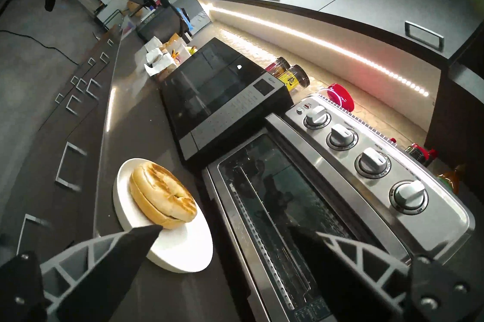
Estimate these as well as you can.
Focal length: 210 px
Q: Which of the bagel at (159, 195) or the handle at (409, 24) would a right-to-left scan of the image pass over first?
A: the handle
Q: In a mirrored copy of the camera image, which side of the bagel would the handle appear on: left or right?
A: left
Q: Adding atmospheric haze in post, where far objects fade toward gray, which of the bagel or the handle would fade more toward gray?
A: the handle
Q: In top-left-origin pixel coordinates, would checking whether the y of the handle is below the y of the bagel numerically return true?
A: yes
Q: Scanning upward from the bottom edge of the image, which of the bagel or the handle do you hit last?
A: the handle
